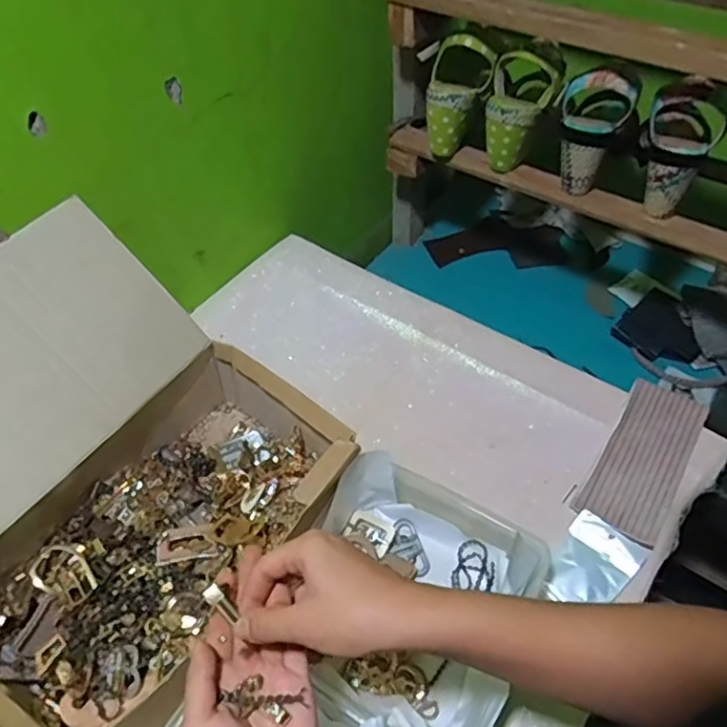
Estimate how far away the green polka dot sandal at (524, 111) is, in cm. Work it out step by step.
Edges: (546, 60), (491, 168)
Physical span ~ 15.0 cm
Span in pixels = sqrt((546 - 491)**2 + (168 - 60)**2) = 121 px
Focal length ~ 620 px
Distance = focal length * physical span / span in pixels = 620 * 15.0 / 121 = 76.9 cm
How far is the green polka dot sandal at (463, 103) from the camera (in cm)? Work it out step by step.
Edges: (474, 35), (435, 158)
Physical span ~ 16.4 cm
Span in pixels = sqrt((474 - 435)**2 + (158 - 35)**2) = 129 px
Distance = focal length * physical span / span in pixels = 620 * 16.4 / 129 = 78.8 cm
